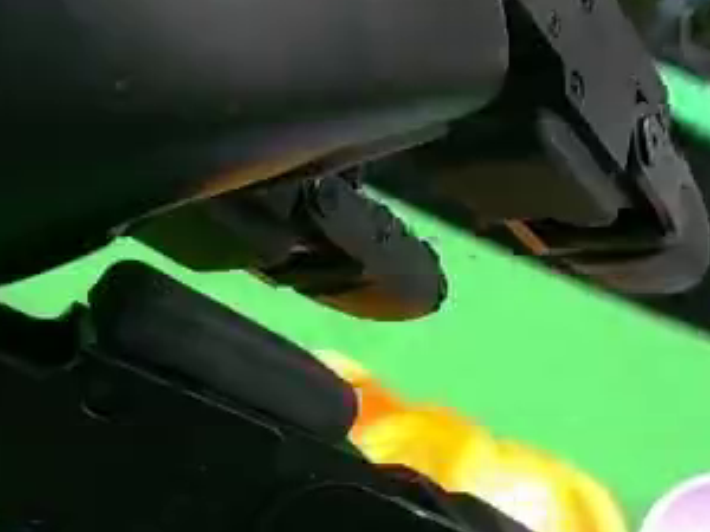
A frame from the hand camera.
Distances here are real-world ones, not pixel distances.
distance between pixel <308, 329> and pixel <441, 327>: 2.7 inches
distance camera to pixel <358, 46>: 3.0 inches
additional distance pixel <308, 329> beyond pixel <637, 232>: 8.3 inches
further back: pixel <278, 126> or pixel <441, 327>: Pixel <441, 327>
